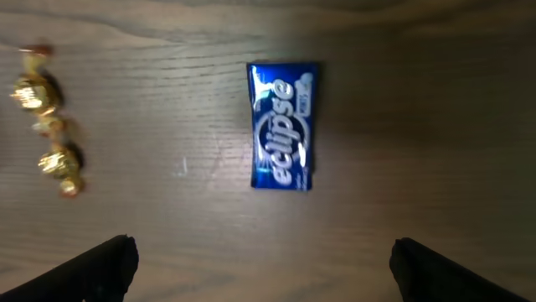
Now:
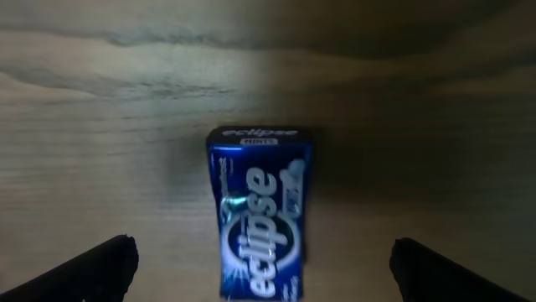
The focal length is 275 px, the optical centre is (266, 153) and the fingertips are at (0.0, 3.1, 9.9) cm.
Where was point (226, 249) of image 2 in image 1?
[257, 143]
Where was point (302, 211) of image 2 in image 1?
[311, 113]
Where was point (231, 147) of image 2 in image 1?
[263, 64]
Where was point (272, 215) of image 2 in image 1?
[290, 115]
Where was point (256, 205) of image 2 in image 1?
[278, 107]
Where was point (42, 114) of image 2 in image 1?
[134, 56]
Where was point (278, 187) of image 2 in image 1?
[294, 93]
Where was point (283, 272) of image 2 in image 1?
[297, 162]
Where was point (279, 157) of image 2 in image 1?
[294, 71]
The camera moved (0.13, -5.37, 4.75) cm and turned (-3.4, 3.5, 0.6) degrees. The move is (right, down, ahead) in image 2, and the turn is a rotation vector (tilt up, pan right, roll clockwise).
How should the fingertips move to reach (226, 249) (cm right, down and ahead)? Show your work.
Match in image 1: (257, 143)
Lens distortion: small
With the camera's turn undone = (257, 143) rotated by (3.4, -3.5, -0.6) degrees = (240, 127)
Disparity in y = 127 - 249 = -122 px
Pixels from centre = 127 - 153 = -26 px
Depth = (focal length * move down - pixels from centre * move ahead) / disparity = (275 * (-5.37) - (-26) * 4.75) / (-122) = (-1476.75 - (-123.5)) / (-122) = -1353.25 / (-122) = 11.1 cm
Right of the camera = (x - centre x) * depth / focal length = (226 - 266) * 11.1 / 275 = -1.6 cm
Down from the camera = (y - centre y) * depth / focal length = (249 - 153) * 11.1 / 275 = 3.9 cm
From the fingertips = (right, down, depth) - fingertips = (-1.6, 3.9, 11.1) - (0.0, 3.1, 9.9) = (-1.6, 0.8, 1.2) cm
Is that point where the fingertips would close? maybe
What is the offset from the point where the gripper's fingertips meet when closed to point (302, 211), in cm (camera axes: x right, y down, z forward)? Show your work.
Match in image 1: (311, 113)
Lens distortion: small
With the camera's turn undone = (311, 113) rotated by (3.4, -3.5, -0.6) degrees = (294, 96)
Disparity in y = 96 - 211 = -115 px
Pixels from centre = 96 - 153 = -57 px
Depth = (focal length * move down - pixels from centre * move ahead) / disparity = (275 * (-5.37) - (-57) * 4.75) / (-115) = (-1476.75 - (-270.75)) / (-115) = -1206 / (-115) = 10.5 cm
Right of the camera = (x - centre x) * depth / focal length = (302 - 266) * 10.5 / 275 = 1.4 cm
Down from the camera = (y - centre y) * depth / focal length = (211 - 153) * 10.5 / 275 = 2.2 cm
From the fingertips = (right, down, depth) - fingertips = (1.4, 2.2, 10.5) - (0.0, 3.1, 9.9) = (1.4, -0.9, 0.6) cm
Is that point where the fingertips would close? maybe
